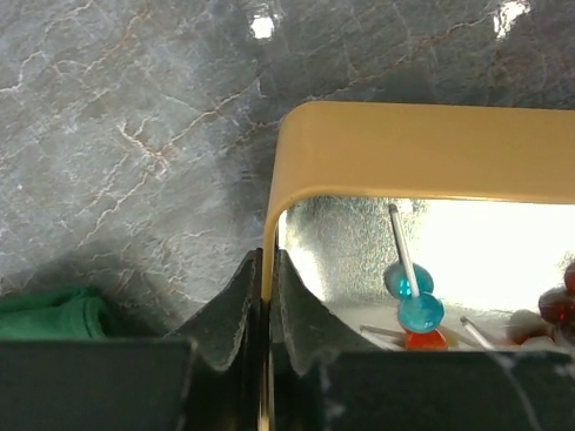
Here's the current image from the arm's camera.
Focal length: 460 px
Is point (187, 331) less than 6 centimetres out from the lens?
No

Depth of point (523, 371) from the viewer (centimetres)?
Approx. 3.4 centimetres

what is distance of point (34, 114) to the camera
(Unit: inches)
Approx. 6.0 inches

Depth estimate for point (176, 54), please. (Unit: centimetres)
Approx. 14.0 centimetres

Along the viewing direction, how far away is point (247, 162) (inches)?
Approx. 6.1 inches

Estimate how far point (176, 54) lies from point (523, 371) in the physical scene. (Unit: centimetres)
Approx. 13.2 centimetres

